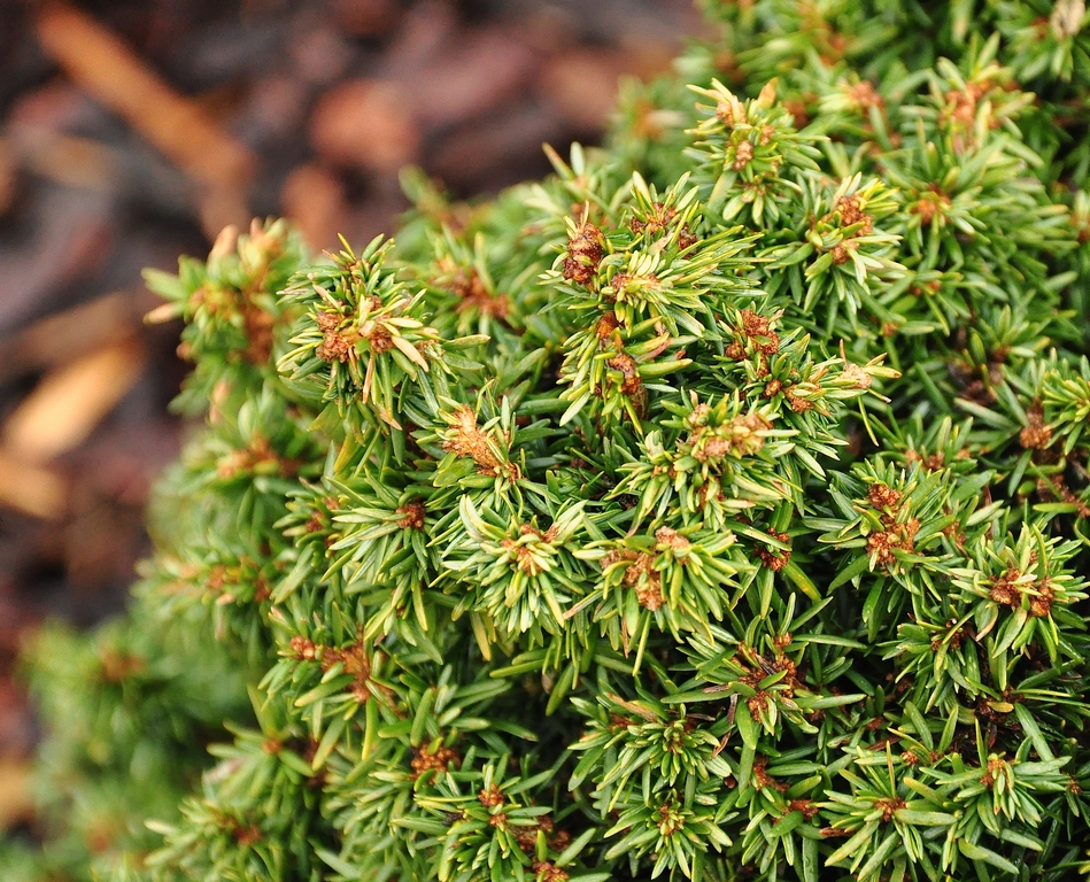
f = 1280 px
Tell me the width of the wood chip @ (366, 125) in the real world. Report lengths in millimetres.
20 millimetres
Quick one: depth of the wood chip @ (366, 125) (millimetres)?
297 millimetres
